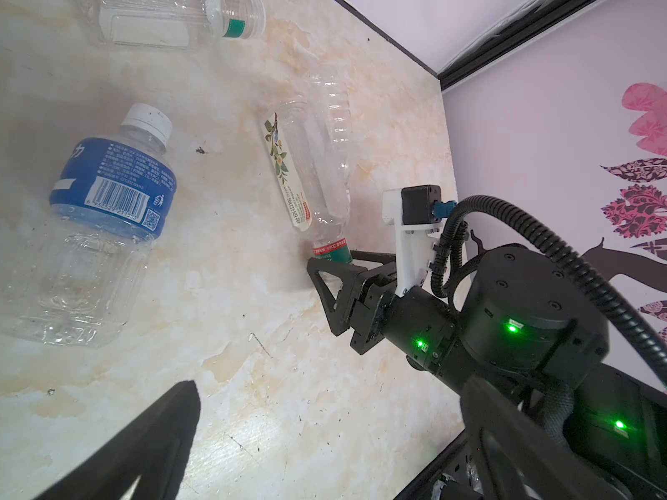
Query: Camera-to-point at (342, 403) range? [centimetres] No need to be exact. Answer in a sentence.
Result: Seen from the camera, the point at (342, 403) lies at a depth of 35 centimeters.
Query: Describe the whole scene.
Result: Clear plastic bottles lie on a beige, marbled surface, one of them with a blue label and a white cap. A black robotic arm with green lights comes in from the right, its gripper at the end of another bottle. Behind it is a pale wall decorated with pink floral designs, and dark gripper fingers show at the bottom edge.
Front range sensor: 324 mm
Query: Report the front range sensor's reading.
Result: 324 mm
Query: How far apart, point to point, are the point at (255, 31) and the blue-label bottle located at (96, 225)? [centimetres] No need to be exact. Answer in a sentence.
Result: In the real scene, the point at (255, 31) and the blue-label bottle located at (96, 225) are separated by 25 centimeters, point to point.
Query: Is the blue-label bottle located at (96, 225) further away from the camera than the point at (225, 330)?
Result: nope
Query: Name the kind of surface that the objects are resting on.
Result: A beige, marble-patterned surface
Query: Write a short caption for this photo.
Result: A black robotic arm reaches its gripper to the end of a clear plastic bottle.
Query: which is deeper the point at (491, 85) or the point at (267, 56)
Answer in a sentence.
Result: Of the two, the point at (491, 85) and the point at (267, 56), the farther is the point at (491, 85).
